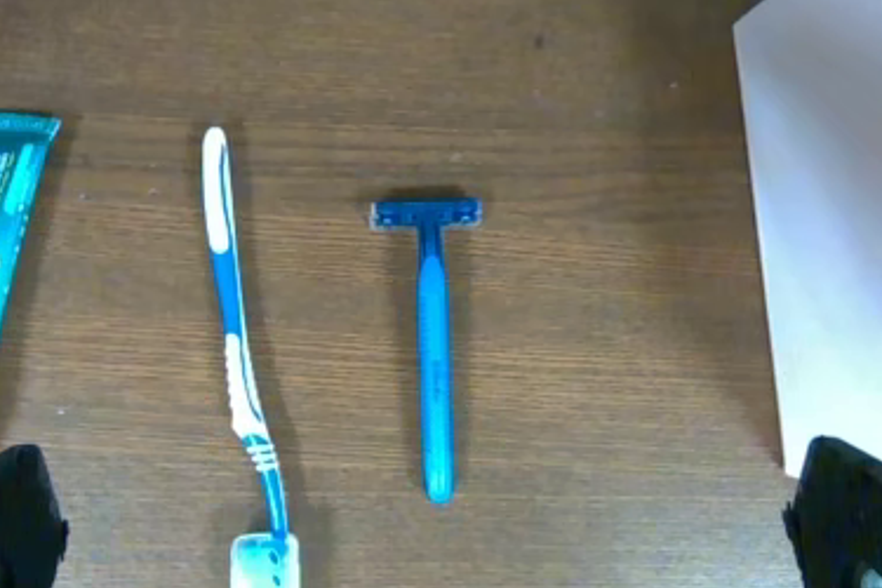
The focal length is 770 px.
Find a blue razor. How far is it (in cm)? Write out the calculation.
Location: (426, 215)
Edge pixels: (425, 201), (425, 495)
Size in pixels = 495 − 201 = 294 px
Physical size ≈ 11.1 cm
Distance = focal length × physical size ÷ size in pixels = 770 × 11.1 ÷ 294 = 29.1 cm
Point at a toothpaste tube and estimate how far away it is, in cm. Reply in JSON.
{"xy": [10, 137], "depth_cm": 28.7}
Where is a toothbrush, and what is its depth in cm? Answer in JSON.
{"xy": [266, 551], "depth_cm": 27.3}
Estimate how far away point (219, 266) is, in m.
0.29
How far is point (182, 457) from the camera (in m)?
0.28
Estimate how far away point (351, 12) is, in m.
0.32
